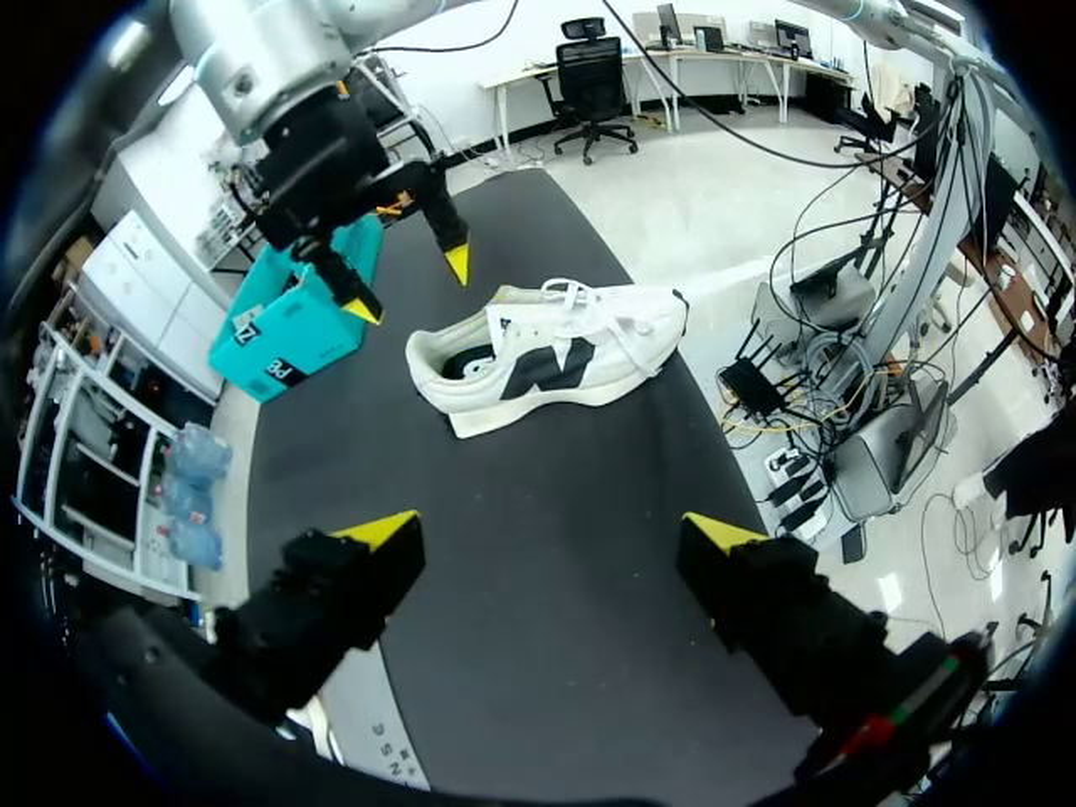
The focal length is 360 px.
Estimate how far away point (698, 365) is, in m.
1.058
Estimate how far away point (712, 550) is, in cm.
8.7
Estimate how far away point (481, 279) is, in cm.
51.4
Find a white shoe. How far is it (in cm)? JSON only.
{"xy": [555, 345], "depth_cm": 32.0}
